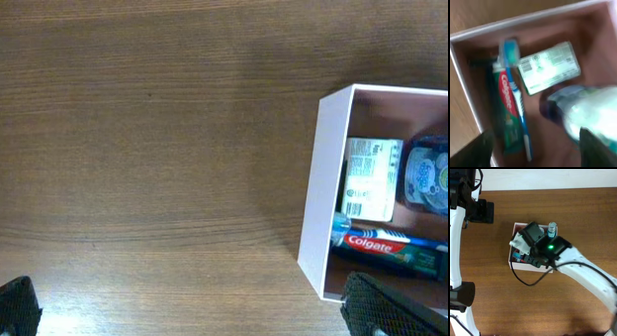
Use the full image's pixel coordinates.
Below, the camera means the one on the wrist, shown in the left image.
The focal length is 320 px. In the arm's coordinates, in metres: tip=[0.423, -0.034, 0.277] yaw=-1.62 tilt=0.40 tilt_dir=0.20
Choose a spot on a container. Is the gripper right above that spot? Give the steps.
Container: at (318, 188)
Spot straight below the gripper: (218, 191)
Gap right in the image ~ 0.103 m
Gap up in the image ~ 0.010 m
Image right, in the arm's axes = (cos(yaw), sin(yaw)) = (cos(-1.62), sin(-1.62)) = (-0.049, -0.999)
Image up, in the arm's axes = (-sin(yaw), cos(yaw)) = (0.999, -0.049)
Move = gap right * image right + gap up * image up = 0.103 * (-0.049, -0.999) + 0.010 * (0.999, -0.049) = (0.005, -0.103) m
New position = tip + move = (0.423, -0.034) + (0.005, -0.103) = (0.428, -0.137) m
Distance to move = sqrt(0.005**2 + (-0.103)**2) = 0.103 m
Lined up (within 0.02 m)? 0.103 >= 0.02, so no
